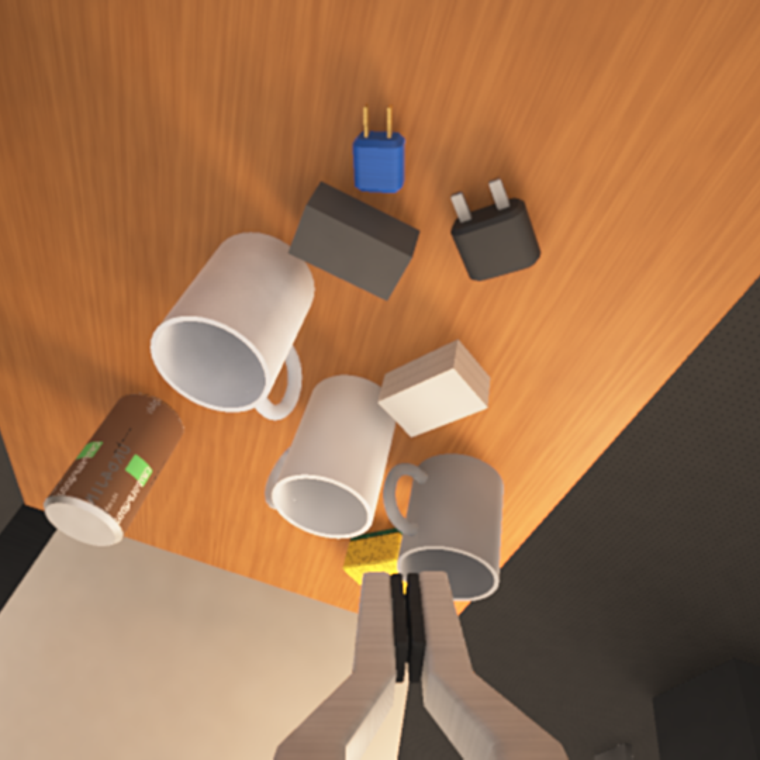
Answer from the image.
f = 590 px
Q: Looking at this frame, should the TCP go left to align with the block at (435, 389)? Answer yes or no.
A: No
Q: What is the Euclidean distance from the gripper fingertips to the mug at (451, 521)? Reply in plain English.
A: Straight-line range from the fingertips to the mug at (451, 521): 343 millimetres.
Q: How much approach distance remains between the fingertips and the plug at (494, 235)? Answer in a sentence.
A: Along where the gripper points, the separation between its tips and the plug at (494, 235) is 243 millimetres.
Q: how much to nudge the hand left or right for the can at (114, 470)
Answer in a sentence.
A: The horizontal offset in the image from the tool tip to the can at (114, 470) is 202 millimetres left.
